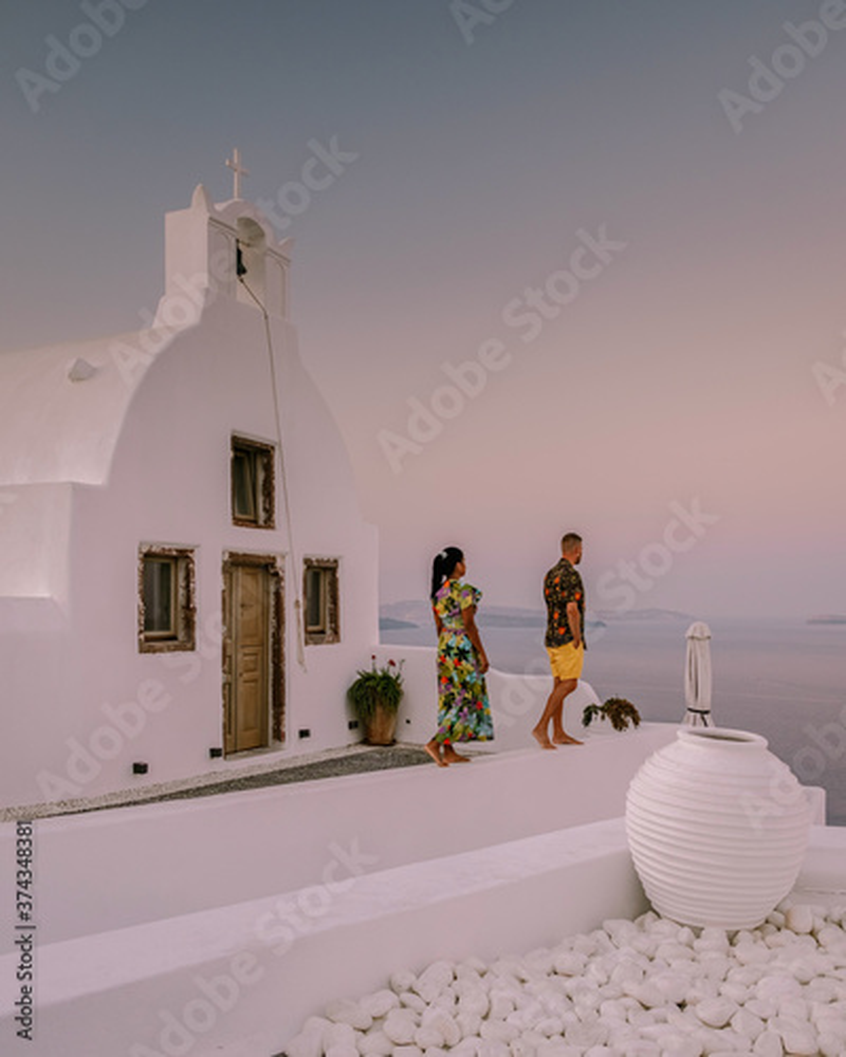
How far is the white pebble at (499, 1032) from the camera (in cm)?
269.7
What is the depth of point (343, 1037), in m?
2.625
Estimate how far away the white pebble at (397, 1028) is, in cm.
266.4
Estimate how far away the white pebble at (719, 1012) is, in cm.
284.0
